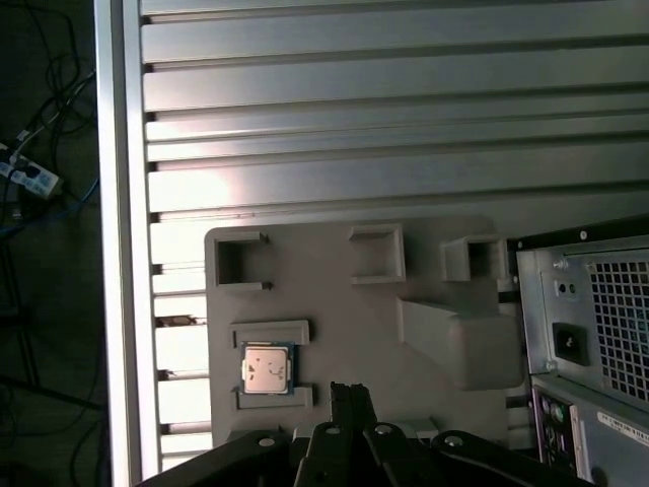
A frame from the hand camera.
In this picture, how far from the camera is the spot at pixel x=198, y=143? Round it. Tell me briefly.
The estimated depth of the spot at pixel x=198, y=143 from the camera is 31 cm.

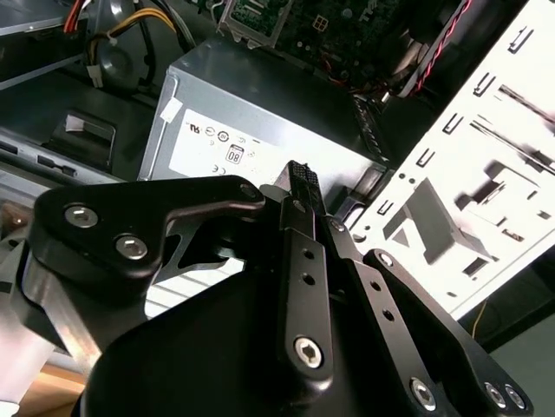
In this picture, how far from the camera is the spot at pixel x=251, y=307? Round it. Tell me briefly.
The estimated depth of the spot at pixel x=251, y=307 from the camera is 8 cm.

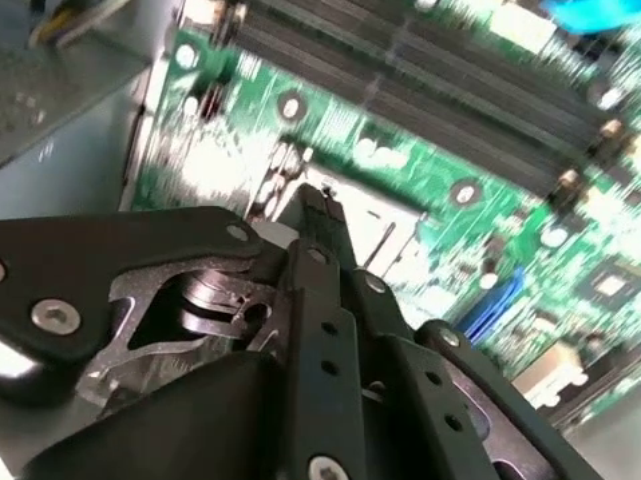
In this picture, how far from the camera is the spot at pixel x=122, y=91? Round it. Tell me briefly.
The estimated depth of the spot at pixel x=122, y=91 from the camera is 19 cm.

